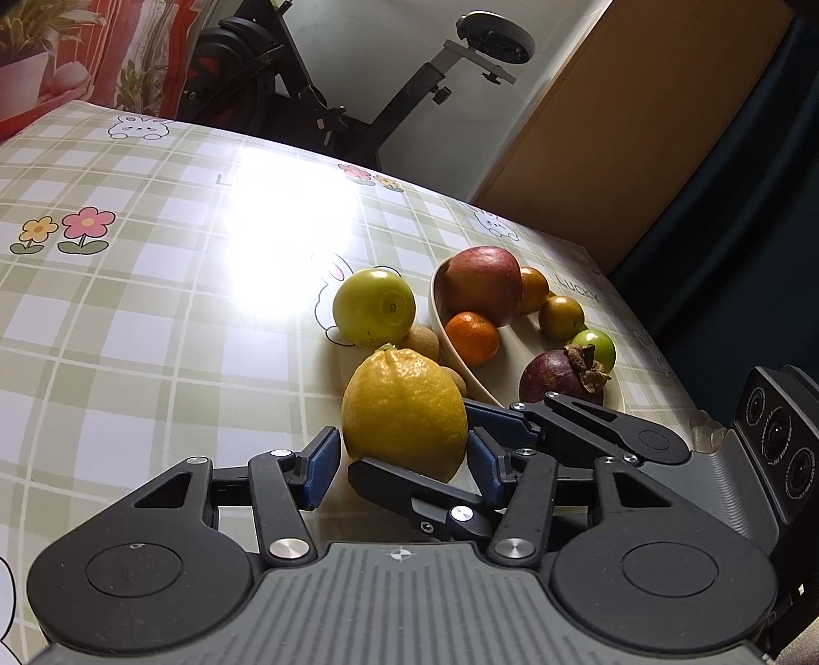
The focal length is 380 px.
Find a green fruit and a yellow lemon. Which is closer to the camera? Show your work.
Green fruit: pixel (373, 306), depth ≈ 20.4 cm
Yellow lemon: pixel (402, 407), depth ≈ 13.9 cm
Compare the depths: 13.9 < 20.4
Answer: yellow lemon
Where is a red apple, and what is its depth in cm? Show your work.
Pixel: (481, 278)
Edges: (443, 286), (522, 286)
Span in pixels = 522 − 443 = 79 px
Real span ≈ 5.7 cm
Distance from the camera = focal length × real span ÷ span in pixels = 380 × 5.7 ÷ 79 = 27.4 cm
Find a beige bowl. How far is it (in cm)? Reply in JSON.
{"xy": [513, 354], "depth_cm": 29.6}
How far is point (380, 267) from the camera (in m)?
0.300
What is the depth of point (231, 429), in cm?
16.0
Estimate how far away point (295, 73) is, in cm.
83.3
